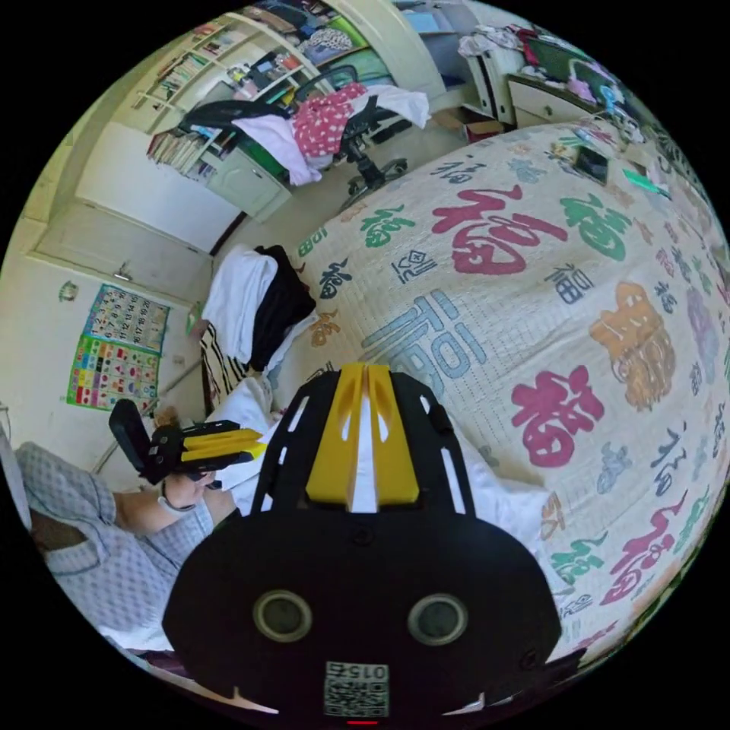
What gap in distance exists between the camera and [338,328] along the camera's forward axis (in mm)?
310

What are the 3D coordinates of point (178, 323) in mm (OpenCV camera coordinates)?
(-1382, -354, 1183)

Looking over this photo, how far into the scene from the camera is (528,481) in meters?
0.17

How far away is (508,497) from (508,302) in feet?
0.72

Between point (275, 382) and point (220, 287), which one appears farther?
point (275, 382)

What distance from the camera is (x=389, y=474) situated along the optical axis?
0.06 metres

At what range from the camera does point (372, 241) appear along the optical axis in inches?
12.41

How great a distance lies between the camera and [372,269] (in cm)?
30.2

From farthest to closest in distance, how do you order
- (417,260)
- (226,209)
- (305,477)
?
(226,209), (417,260), (305,477)

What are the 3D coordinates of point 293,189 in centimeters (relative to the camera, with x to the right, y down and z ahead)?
(-57.0, -142.2, 124.9)

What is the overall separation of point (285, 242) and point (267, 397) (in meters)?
1.16

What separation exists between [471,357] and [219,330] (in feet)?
1.19

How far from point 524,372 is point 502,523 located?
0.17m

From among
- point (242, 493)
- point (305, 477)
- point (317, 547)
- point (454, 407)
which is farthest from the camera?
point (242, 493)

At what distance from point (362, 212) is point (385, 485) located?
0.44 m

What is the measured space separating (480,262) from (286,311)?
0.895 ft

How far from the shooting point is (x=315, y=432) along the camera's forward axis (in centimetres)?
7.7

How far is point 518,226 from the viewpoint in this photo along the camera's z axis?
21.0 cm

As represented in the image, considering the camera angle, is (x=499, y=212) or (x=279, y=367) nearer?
(x=499, y=212)

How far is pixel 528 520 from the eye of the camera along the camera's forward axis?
0.16 m

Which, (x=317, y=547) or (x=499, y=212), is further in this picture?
(x=499, y=212)

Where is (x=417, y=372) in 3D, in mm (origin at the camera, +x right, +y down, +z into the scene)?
(62, 1, 250)

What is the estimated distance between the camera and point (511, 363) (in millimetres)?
200
